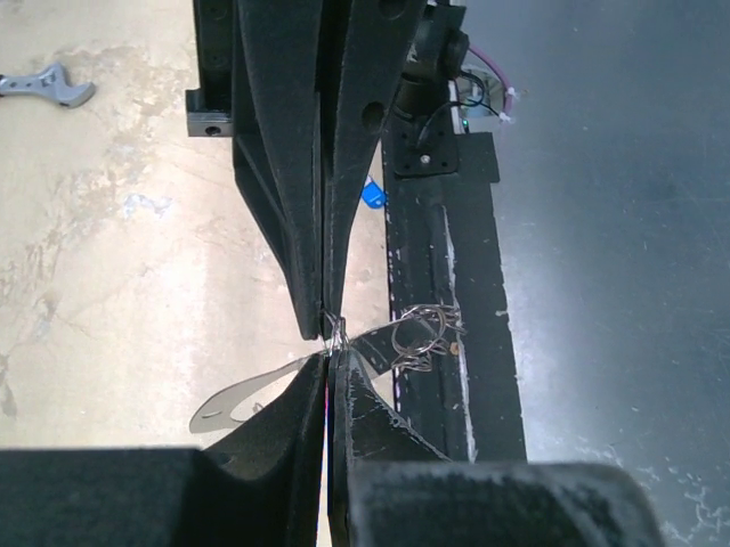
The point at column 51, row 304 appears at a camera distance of 50.3 centimeters.
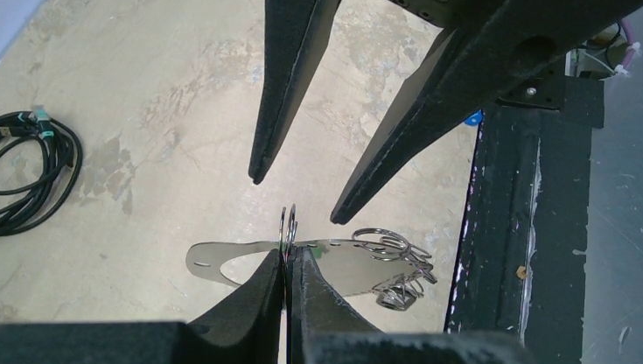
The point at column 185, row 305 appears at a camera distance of 38.1 centimeters.
